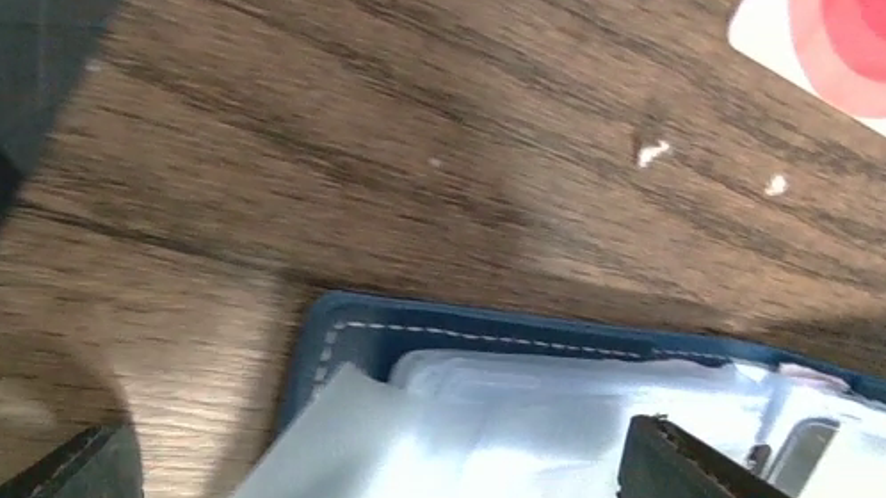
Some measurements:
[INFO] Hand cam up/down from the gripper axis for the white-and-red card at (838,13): Up.
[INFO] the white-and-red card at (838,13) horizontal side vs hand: Right.
